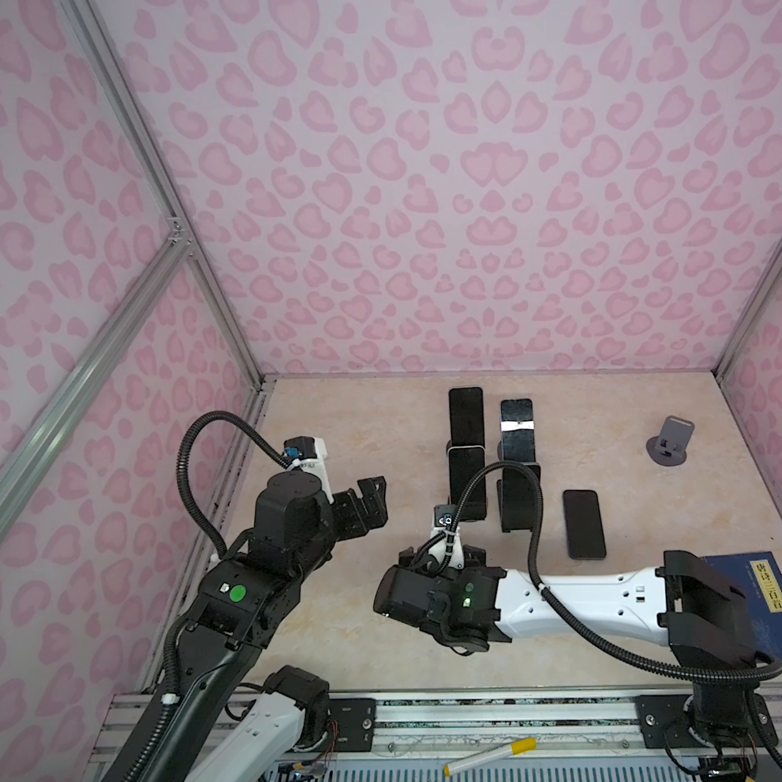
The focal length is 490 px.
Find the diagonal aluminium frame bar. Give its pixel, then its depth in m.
(173, 249), 0.892 m
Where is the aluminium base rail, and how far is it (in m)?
(457, 726), 0.760 m
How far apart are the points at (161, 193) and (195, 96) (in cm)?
17.7
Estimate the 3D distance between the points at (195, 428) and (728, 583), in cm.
55.3
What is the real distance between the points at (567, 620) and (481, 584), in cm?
11.8
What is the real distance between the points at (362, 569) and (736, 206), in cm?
99.6
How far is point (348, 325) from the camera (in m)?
1.146
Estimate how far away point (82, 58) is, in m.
0.711
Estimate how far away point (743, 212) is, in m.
0.954
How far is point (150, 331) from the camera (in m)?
0.873
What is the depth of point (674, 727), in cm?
73.9
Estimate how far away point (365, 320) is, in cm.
113.5
